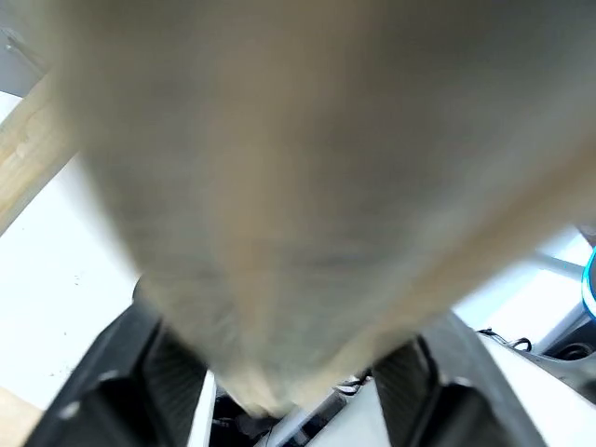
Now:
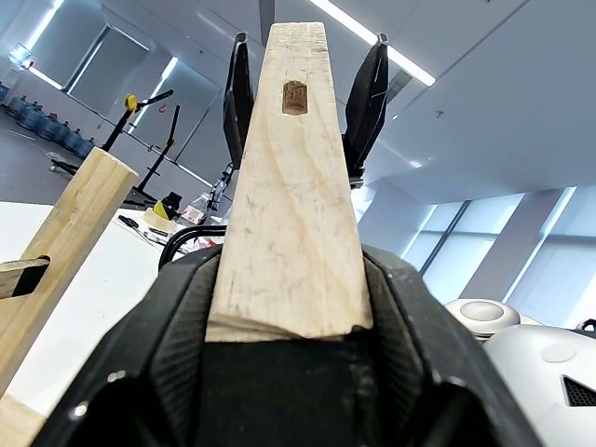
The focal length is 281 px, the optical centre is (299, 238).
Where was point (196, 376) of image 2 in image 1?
on the gripper
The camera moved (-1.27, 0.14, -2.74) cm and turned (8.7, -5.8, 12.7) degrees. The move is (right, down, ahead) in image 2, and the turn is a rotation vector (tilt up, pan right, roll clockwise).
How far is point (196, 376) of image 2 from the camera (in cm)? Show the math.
Match in image 1: it moves with the camera, so can't triangulate
Depth by eye ≈ 6.4 cm
